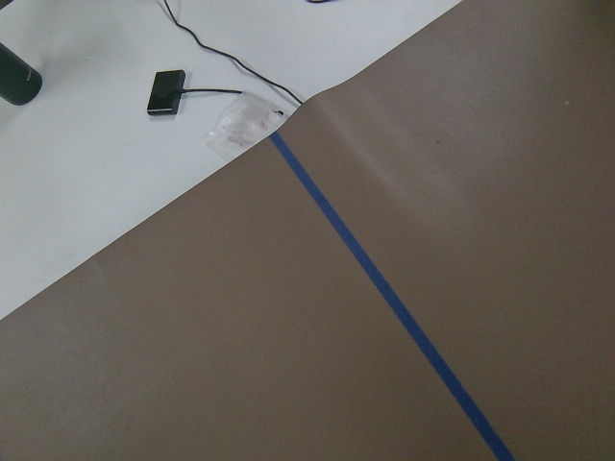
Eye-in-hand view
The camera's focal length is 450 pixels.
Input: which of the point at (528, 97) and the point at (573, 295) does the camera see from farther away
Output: point at (528, 97)
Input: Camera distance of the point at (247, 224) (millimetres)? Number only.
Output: 421
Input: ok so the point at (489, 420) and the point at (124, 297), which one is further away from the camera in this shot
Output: point at (124, 297)
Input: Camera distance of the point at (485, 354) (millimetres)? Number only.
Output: 334
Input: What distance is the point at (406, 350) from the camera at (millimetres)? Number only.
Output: 352
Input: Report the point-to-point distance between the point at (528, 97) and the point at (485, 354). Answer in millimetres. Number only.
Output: 223
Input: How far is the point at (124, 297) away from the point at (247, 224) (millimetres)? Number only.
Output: 142
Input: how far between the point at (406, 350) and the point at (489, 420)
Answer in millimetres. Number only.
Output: 74
